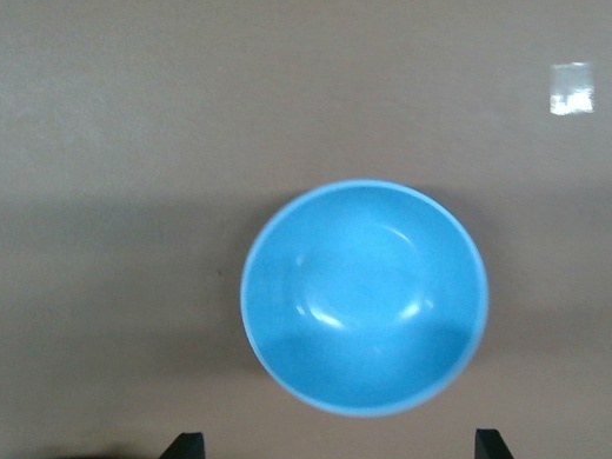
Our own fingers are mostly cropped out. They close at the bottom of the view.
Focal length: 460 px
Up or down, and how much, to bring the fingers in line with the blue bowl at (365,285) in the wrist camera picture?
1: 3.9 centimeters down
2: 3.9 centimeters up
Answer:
2
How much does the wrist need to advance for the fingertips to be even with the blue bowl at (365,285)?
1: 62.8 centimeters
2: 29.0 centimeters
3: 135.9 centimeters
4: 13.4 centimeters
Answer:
4
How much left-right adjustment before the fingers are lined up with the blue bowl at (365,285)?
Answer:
0.7 centimeters to the right
